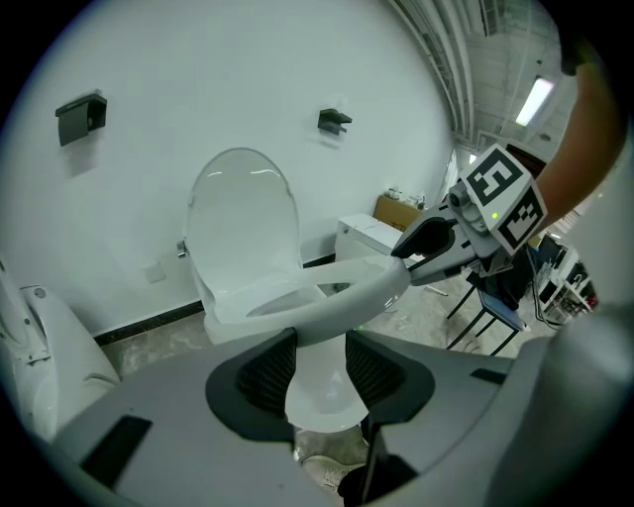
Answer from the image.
- how about pixel (242, 153), is it farther than 60 centimetres from the camera
= no
- Which is the more faraway one, pixel (269, 155) or pixel (233, 247)?
= pixel (269, 155)
- Distance of pixel (349, 157) relative to pixel (233, 247) (centimetres)? Just the number.
= 94.6
- Would you say pixel (244, 159) is behind pixel (355, 251), depth-wise, from the camera's view?
= no
- Distance of pixel (235, 229) from the lens (centimetres)? Just the number.
= 38.9
- So how far away from us is pixel (349, 157) in this picture (centimetres)? Just the number.
= 91.7
